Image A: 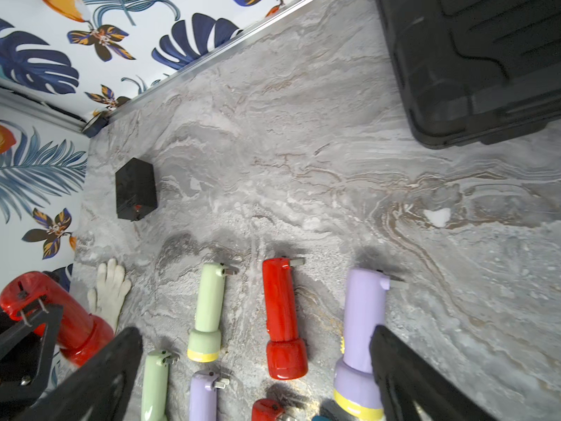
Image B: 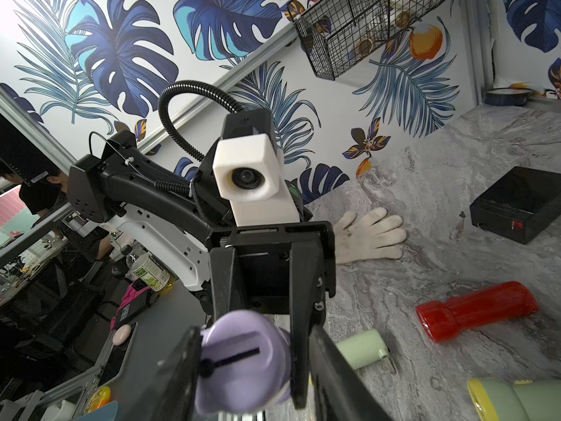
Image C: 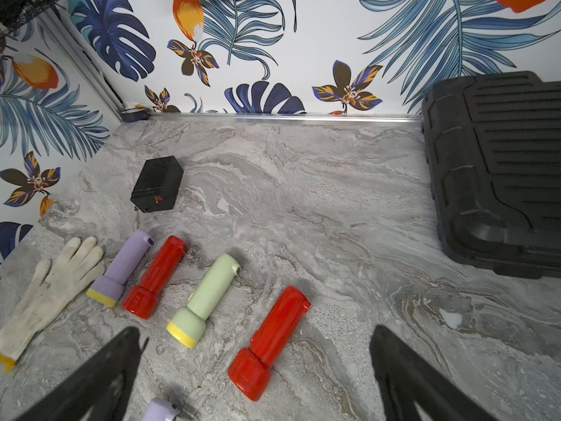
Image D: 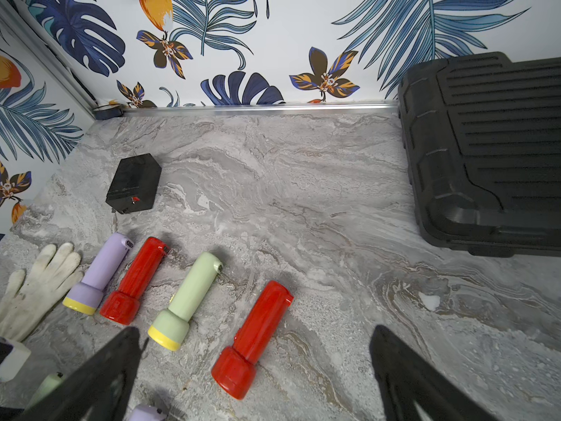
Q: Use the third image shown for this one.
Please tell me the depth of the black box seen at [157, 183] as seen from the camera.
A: 17.1 inches
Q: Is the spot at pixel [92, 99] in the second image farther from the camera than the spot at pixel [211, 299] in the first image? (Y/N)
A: Y
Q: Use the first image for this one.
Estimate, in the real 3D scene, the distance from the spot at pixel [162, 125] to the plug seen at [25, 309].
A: 15.9 inches
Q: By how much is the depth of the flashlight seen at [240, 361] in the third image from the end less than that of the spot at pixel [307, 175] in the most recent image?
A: 12.7 inches
